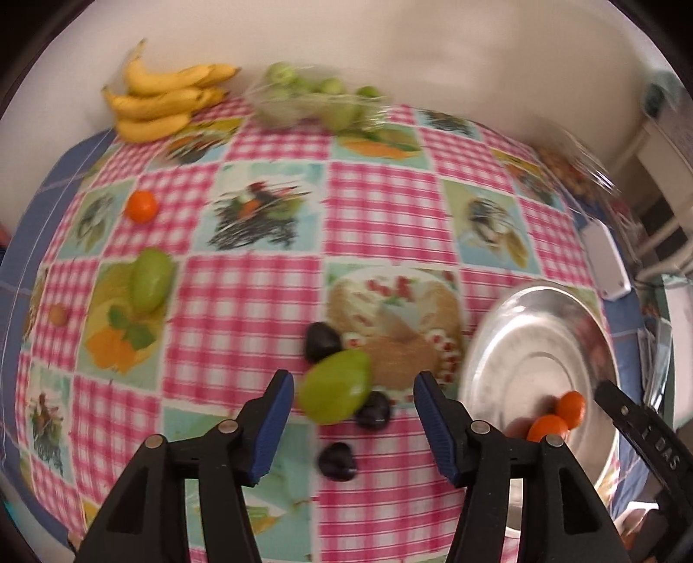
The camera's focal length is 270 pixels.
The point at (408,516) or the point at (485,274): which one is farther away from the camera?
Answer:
point at (485,274)
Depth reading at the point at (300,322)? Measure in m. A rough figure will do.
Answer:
0.19
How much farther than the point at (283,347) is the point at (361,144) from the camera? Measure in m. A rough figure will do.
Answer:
0.09
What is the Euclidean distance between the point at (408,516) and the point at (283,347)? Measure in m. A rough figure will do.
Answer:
0.16
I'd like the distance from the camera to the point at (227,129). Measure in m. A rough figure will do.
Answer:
0.28
